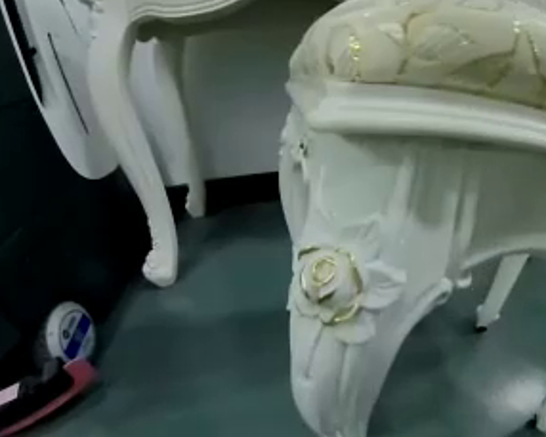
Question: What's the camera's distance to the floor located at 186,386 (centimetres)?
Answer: 42.5 centimetres

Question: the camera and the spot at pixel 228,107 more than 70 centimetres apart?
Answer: yes

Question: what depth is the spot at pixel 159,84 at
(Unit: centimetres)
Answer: 84.0 centimetres

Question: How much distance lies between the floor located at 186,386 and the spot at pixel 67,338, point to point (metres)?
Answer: 0.232 metres

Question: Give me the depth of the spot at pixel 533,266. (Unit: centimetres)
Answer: 58.9 centimetres

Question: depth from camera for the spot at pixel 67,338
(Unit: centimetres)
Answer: 43.9 centimetres

